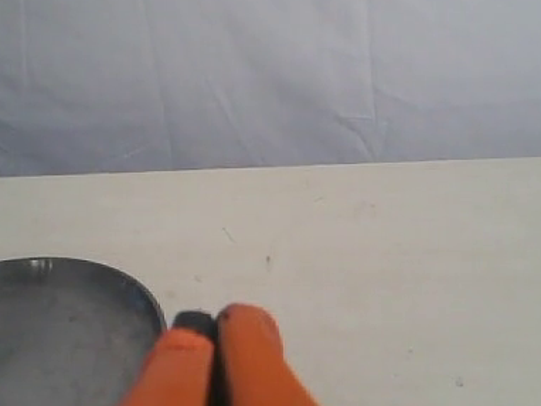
At what distance from the camera does pixel (323, 115) appear? No need to be exact.
Answer: Pixel (323, 115) sits about 81 cm away.
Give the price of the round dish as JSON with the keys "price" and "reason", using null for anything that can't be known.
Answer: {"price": null, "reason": "The photo doesn't show what the dish cost, so I can't tell."}
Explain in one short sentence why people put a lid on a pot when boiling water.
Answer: A lid traps heat, so the water boils faster and uses less energy.
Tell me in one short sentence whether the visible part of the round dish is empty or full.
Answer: The part of the dish that can be seen looks empty.
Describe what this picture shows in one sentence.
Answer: Orange gripper fingers reach over a pale tabletop with a round dark grey dish partly in view at the left and a light greyish cloth behind.
